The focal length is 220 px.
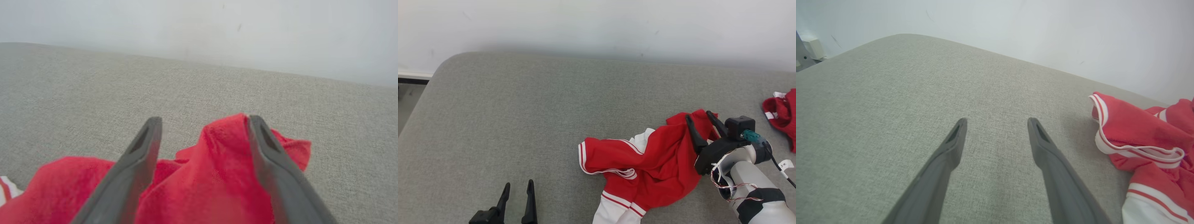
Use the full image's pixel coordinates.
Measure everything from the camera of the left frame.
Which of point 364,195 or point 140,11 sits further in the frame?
point 140,11

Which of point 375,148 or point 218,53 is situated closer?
point 375,148

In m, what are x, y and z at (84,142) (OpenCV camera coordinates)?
(-0.114, 0.031, 0.230)

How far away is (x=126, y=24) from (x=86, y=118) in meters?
0.341

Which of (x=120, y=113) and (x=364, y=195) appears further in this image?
(x=120, y=113)

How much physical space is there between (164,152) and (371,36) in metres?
0.408

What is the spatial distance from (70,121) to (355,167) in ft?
0.945

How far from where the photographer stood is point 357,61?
1.330 feet

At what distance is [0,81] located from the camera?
13.38 inches

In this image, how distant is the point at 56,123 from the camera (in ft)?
0.835

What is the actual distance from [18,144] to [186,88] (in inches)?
7.49

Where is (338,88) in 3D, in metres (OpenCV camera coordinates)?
(0.182, -0.030, 0.282)

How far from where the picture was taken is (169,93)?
0.294 meters

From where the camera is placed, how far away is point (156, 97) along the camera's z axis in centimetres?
28.6

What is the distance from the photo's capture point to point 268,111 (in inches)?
9.81

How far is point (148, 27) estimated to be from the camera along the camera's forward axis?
1.688ft

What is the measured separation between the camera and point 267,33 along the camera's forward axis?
43.5 centimetres

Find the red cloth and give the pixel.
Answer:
(202, 209)
